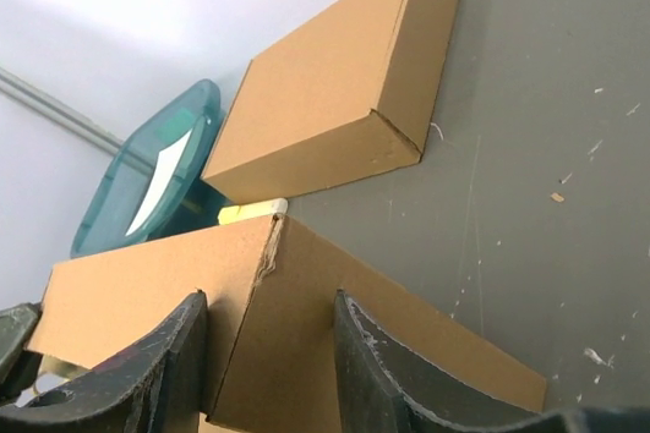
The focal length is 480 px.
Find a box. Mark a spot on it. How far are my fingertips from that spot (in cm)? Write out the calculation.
Where the fingertips would meet: at (275, 304), depth: about 14.9 cm
Box: at (332, 107), depth: about 39.4 cm
Ahead = object depth - fingertip depth = 39.4 - 14.9 = 24.5 cm
Right of the fingertips: about 4.0 cm
Down from the fingertips: about -12.9 cm
Straight-line distance = sqrt(ahead^2 + right^2 + down^2) = sqrt(24.5^2 + 4.0^2 + (-12.9)^2) = 28.0 cm
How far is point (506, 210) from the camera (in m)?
0.30
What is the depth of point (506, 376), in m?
0.21
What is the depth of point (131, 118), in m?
0.89
